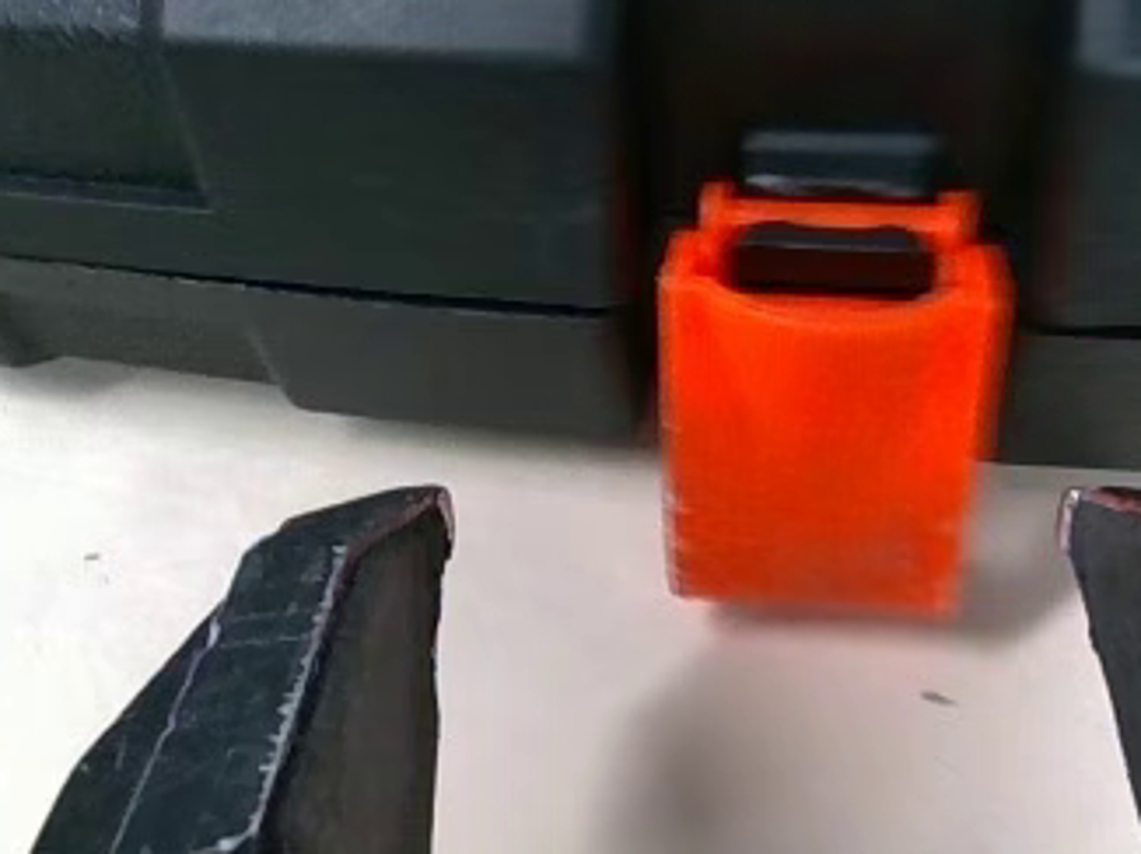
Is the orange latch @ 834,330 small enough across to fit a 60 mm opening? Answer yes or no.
yes
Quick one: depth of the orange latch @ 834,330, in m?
Its depth is about 0.103 m.
